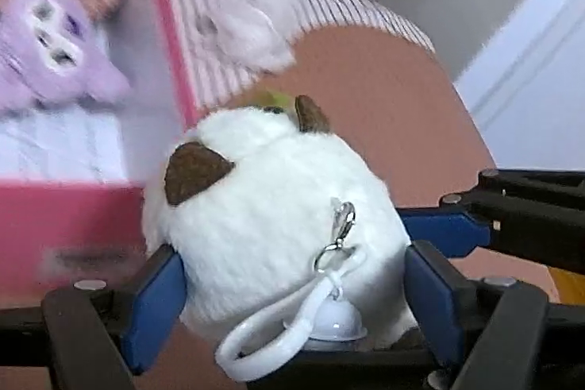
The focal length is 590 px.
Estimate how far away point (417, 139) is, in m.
0.545
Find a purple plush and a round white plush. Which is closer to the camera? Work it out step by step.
Purple plush: at (18, 59), depth ≈ 32.0 cm
Round white plush: at (248, 239), depth ≈ 14.3 cm
Compare the depths: 14.3 < 32.0
Answer: round white plush
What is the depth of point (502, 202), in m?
0.197
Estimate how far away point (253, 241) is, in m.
0.143
